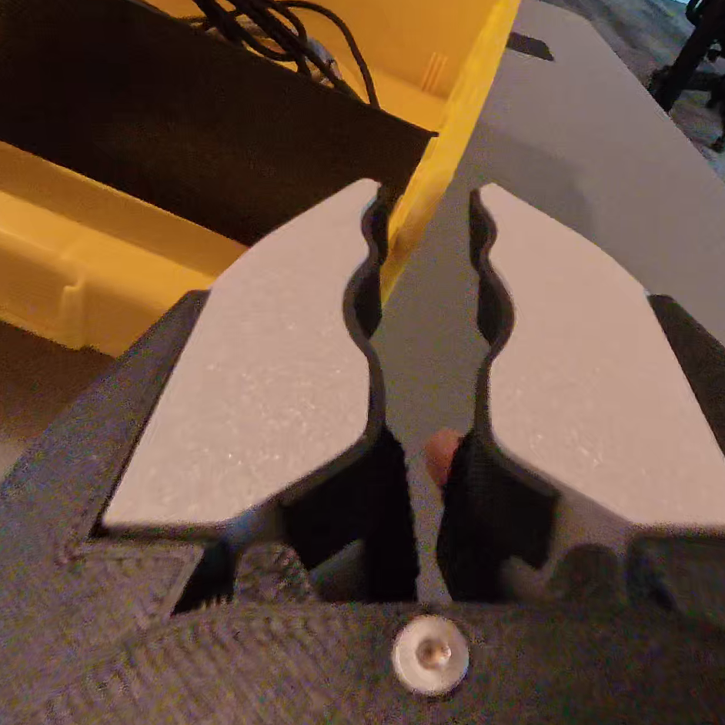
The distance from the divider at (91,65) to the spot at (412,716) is 21 centimeters.
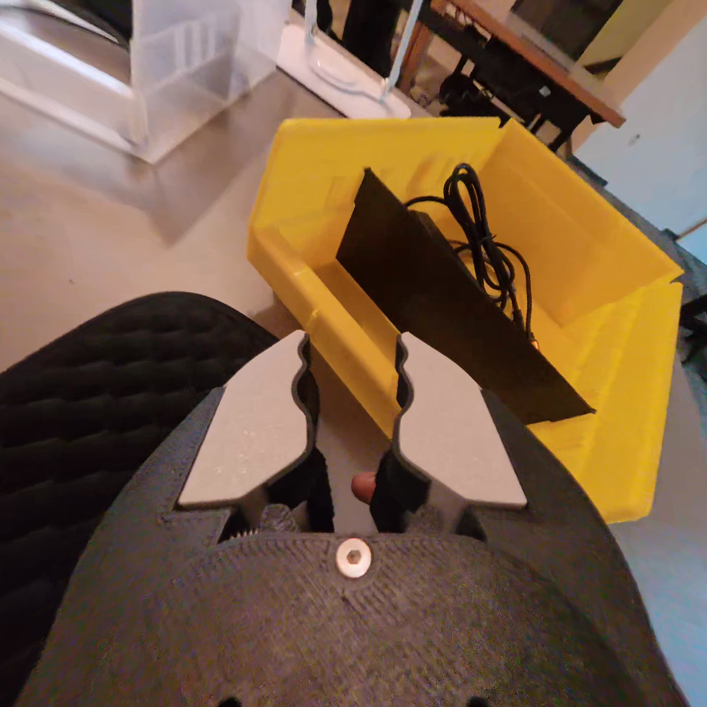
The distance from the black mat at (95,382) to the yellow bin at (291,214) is 13 centimeters.
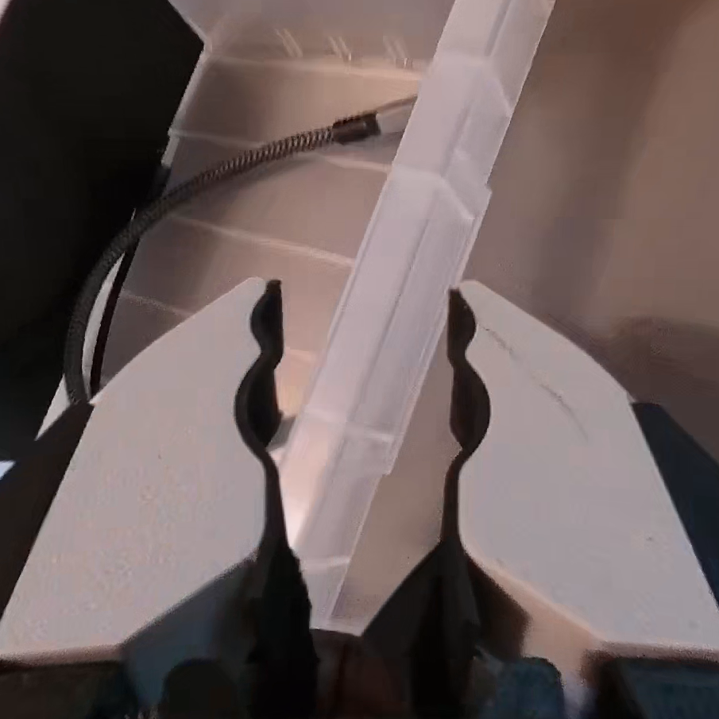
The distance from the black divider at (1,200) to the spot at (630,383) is 20 centimeters.
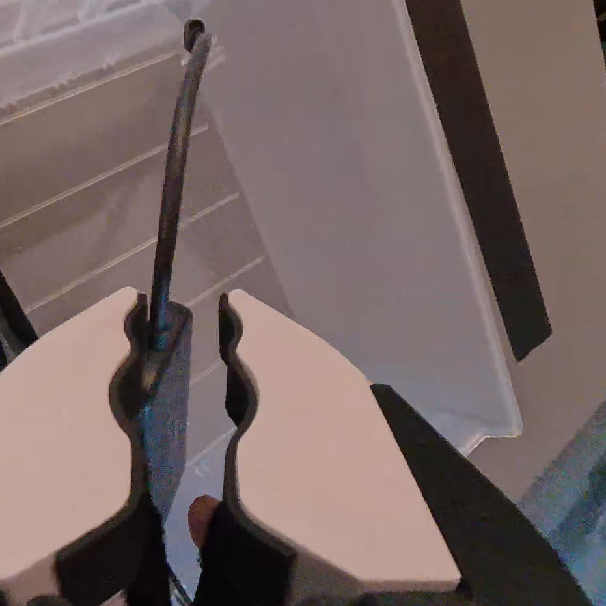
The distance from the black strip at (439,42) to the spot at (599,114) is 18 centimeters.
